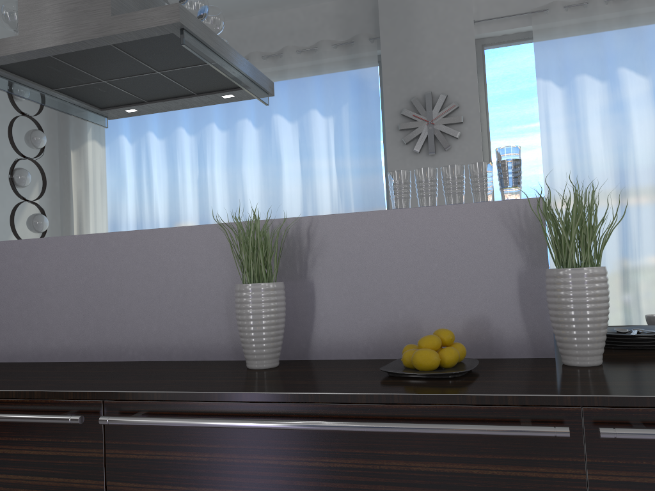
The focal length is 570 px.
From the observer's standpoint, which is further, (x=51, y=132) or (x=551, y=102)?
(x=51, y=132)

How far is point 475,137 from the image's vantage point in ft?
14.6

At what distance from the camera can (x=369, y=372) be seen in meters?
1.48

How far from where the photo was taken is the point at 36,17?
2176mm

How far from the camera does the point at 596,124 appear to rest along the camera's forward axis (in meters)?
4.27

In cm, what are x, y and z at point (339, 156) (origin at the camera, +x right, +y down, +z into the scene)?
(10, -76, 480)

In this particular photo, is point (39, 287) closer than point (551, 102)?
Yes

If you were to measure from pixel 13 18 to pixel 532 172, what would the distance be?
3.72 meters

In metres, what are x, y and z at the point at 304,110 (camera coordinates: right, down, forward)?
(-0.20, -1.18, 4.93)

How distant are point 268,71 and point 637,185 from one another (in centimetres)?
315

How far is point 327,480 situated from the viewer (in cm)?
124

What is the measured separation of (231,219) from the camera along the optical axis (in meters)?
5.05

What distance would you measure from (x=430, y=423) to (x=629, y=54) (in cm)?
411

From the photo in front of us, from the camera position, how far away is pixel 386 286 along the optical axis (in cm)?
170

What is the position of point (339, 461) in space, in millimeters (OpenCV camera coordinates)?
(26, 471, 1238)

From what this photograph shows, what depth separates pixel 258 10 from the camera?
507cm

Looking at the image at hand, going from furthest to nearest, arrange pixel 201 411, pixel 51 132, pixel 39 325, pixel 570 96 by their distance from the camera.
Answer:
pixel 51 132 > pixel 570 96 > pixel 39 325 > pixel 201 411

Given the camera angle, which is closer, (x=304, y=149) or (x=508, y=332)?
(x=508, y=332)

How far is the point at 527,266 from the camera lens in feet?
5.22

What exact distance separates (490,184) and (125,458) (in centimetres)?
123

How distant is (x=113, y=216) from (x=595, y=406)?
5052mm

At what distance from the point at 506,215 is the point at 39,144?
4.11 m

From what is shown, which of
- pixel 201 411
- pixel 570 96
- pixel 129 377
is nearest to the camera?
pixel 201 411
